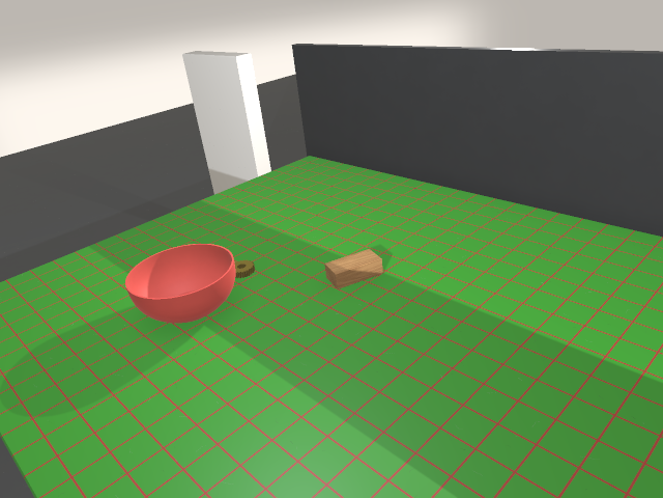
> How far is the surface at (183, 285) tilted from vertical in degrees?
About 51 deg
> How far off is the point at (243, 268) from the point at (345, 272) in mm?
About 204 millimetres
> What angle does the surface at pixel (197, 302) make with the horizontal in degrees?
About 82 deg
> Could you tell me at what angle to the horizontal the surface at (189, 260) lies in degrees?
About 75 deg
